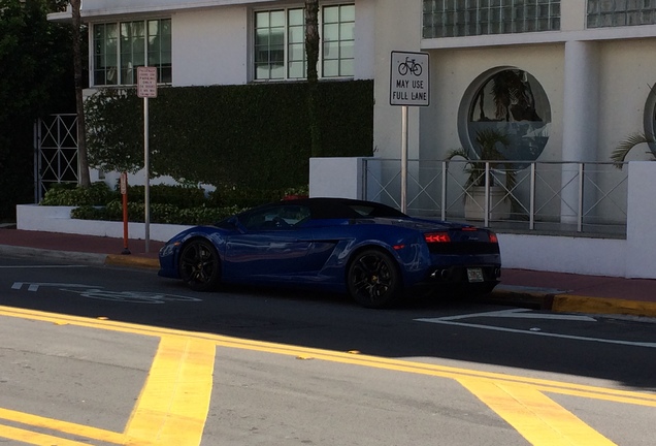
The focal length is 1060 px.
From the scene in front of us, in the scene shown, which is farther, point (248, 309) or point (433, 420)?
point (248, 309)

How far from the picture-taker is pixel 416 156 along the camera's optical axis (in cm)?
1984

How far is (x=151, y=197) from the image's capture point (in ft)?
75.8

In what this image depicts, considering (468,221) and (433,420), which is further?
(468,221)

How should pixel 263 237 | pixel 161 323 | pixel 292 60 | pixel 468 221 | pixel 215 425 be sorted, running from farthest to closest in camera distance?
pixel 292 60 → pixel 468 221 → pixel 263 237 → pixel 161 323 → pixel 215 425

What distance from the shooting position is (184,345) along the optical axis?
1006 cm

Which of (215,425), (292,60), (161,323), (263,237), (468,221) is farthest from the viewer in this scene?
(292,60)

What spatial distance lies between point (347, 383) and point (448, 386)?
0.80m

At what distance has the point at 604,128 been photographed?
18.2 m

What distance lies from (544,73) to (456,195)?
2.70m

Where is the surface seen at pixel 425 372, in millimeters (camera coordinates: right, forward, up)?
(822, 8945, -1257)

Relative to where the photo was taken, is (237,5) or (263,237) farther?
(237,5)

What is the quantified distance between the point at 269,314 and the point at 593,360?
415 centimetres

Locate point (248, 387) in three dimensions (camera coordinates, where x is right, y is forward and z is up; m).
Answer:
(-0.62, 8.25, -1.28)

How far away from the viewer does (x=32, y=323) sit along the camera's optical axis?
36.8ft

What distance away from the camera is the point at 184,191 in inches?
892

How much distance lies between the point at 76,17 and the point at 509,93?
1000cm

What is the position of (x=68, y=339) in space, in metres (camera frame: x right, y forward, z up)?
(-2.53, 10.33, -1.13)

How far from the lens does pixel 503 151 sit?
1981 cm

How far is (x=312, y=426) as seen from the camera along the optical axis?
279 inches

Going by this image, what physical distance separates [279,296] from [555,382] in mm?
6107

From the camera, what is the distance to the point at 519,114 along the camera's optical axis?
777 inches

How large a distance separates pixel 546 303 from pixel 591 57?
234 inches
